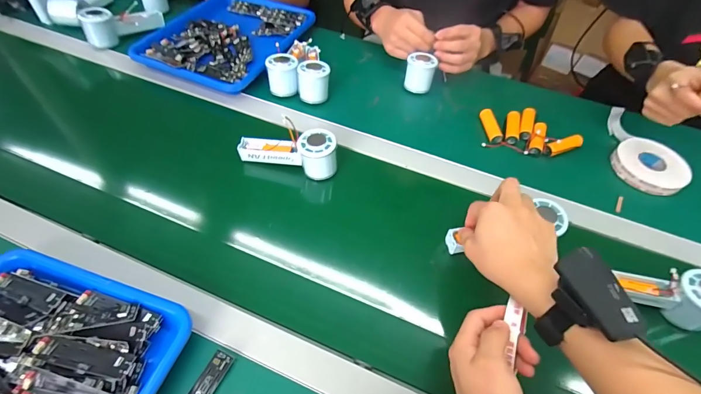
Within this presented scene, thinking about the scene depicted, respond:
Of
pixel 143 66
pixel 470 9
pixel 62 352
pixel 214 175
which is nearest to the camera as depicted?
pixel 62 352

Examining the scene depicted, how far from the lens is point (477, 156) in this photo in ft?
2.04

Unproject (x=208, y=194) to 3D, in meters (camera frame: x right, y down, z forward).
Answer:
(-0.534, -0.008, 1.320)

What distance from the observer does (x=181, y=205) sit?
4.238 ft

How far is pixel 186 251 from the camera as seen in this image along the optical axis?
51.88 inches

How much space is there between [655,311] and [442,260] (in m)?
0.28

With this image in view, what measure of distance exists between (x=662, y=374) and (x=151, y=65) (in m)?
0.81

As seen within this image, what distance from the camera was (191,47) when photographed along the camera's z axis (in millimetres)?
674

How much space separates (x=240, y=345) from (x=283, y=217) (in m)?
1.13

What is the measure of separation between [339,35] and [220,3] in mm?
296

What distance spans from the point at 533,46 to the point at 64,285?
1.81 metres

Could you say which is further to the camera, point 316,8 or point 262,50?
point 316,8

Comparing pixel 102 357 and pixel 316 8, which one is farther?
pixel 316 8

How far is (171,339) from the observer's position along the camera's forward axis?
371 millimetres

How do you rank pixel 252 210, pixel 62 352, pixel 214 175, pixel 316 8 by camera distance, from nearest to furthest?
pixel 62 352
pixel 316 8
pixel 214 175
pixel 252 210

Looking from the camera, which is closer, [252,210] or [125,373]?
[125,373]

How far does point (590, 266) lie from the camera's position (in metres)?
0.28

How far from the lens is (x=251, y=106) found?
2.030ft

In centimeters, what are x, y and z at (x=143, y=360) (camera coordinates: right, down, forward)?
(-21.7, 17.1, 36.9)

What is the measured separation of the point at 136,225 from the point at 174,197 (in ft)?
0.71

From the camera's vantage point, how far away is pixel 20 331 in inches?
14.05

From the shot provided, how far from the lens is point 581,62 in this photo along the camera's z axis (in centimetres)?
124.5

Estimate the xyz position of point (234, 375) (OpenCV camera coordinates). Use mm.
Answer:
(-123, 190, 376)
